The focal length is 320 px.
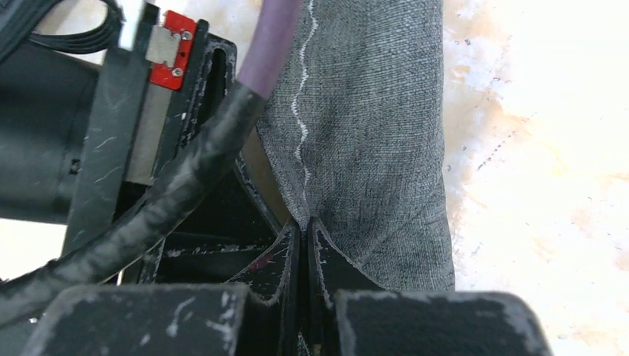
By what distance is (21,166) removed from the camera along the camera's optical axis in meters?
0.09

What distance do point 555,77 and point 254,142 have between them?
0.489 ft

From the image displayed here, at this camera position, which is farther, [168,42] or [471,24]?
[471,24]

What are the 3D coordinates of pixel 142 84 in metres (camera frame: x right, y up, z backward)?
(-0.046, 0.026, -0.085)

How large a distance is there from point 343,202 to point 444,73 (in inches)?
3.16

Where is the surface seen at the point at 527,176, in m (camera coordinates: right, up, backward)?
(0.101, 0.002, -0.151)

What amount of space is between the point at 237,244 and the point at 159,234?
0.07 m

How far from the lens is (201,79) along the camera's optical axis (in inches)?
3.92

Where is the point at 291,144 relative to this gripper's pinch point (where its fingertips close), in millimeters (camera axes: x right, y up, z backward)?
(-6, 36, 9)

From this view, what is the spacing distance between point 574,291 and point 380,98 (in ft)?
0.43

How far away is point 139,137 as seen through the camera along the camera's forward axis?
0.09 meters

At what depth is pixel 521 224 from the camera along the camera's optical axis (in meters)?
0.15

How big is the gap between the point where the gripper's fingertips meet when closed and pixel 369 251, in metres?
0.03

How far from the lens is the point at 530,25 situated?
147 mm

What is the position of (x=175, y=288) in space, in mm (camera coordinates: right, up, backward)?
(-15, -11, -34)

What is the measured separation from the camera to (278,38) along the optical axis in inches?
2.42

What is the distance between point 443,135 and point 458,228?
48 millimetres

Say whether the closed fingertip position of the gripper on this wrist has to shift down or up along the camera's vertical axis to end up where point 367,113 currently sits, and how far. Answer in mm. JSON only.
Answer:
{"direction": "up", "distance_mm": 49}

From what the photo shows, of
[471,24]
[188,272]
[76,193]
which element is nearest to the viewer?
[76,193]

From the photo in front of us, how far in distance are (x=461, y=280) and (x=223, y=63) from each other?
147 mm

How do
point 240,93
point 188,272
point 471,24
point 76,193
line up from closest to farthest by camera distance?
point 240,93, point 76,193, point 188,272, point 471,24

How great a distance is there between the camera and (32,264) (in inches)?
8.27

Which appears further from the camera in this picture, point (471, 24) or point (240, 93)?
point (471, 24)

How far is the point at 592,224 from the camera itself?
147 mm

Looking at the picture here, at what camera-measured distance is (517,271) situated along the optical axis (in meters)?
0.15

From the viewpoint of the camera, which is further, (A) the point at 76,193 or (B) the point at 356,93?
(B) the point at 356,93

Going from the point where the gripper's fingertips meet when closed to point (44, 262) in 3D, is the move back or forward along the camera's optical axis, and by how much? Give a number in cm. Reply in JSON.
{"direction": "forward", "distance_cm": 5.9}
